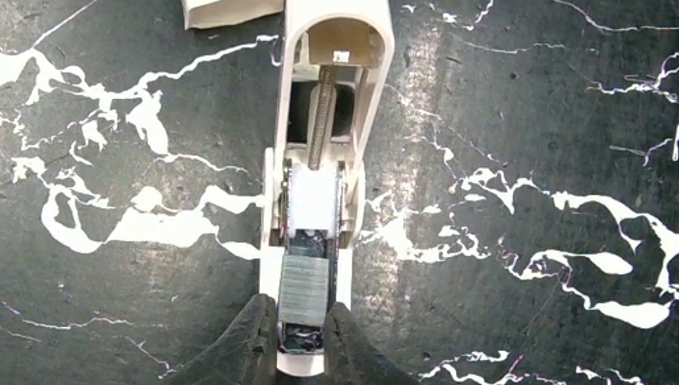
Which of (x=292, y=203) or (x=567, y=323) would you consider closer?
(x=292, y=203)

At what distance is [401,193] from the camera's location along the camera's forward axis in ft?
0.601

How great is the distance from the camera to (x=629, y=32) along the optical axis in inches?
7.93

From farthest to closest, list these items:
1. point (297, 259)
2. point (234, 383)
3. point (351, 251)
1. point (351, 251)
2. point (297, 259)
3. point (234, 383)

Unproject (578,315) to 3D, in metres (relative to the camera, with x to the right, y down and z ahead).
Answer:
(0.078, 0.041, 0.189)

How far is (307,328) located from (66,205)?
0.082 m

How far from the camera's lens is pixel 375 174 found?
182mm

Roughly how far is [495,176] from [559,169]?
0.074 ft

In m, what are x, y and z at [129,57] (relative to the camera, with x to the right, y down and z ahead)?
(-0.064, -0.041, 0.174)

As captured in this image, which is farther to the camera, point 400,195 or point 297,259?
point 400,195

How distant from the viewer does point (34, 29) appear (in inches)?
6.69

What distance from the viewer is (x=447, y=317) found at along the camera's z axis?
181 millimetres

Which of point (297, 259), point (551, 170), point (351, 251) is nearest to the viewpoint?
point (297, 259)

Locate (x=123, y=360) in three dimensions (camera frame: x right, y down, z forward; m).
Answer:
(-0.065, 0.050, 0.164)

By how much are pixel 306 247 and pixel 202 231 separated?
3.6 cm

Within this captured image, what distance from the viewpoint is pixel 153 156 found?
172mm

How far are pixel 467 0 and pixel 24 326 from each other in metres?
0.172

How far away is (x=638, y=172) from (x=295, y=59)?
5.29 inches

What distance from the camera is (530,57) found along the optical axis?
19.5cm

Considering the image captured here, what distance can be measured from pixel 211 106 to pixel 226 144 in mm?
13

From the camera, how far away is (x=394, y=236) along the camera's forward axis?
0.181 meters

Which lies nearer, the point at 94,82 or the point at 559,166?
the point at 94,82

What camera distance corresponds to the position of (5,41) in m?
0.168
